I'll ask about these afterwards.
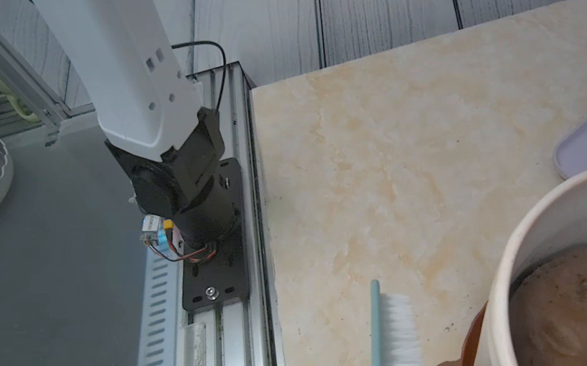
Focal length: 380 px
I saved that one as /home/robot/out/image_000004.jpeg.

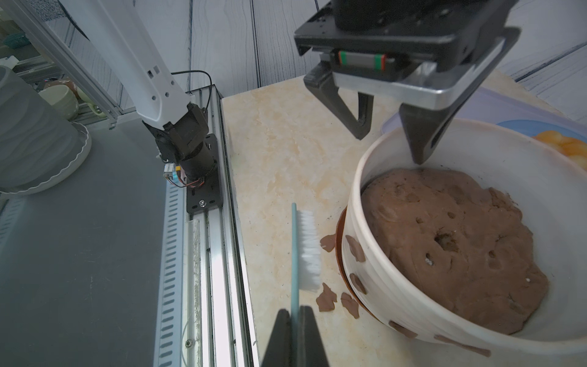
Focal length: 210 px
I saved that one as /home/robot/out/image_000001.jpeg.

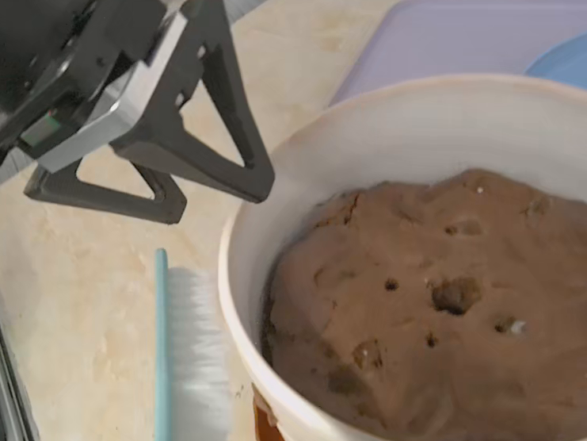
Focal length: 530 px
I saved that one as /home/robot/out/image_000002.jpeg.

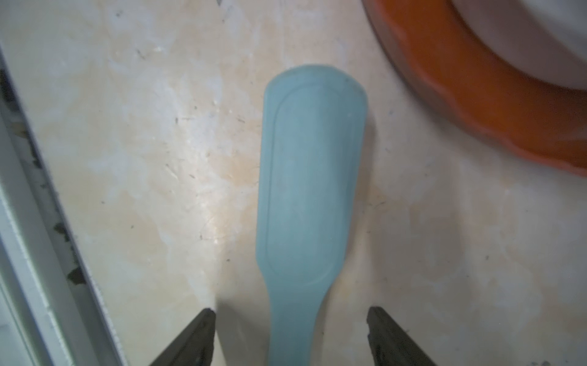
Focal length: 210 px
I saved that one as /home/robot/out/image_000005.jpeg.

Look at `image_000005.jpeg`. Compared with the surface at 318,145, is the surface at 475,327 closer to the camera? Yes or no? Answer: no
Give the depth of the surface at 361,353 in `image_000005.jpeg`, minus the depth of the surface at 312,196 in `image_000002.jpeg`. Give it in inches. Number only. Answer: -9.0
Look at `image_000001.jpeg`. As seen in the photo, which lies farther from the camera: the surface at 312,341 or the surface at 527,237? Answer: surface at 527,237
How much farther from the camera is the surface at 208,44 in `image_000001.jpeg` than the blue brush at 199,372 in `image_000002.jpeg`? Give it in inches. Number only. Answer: 18.0
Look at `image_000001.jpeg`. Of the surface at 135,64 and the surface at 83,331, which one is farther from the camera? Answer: surface at 83,331
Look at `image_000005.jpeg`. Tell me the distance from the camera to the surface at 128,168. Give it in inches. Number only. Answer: 3.7
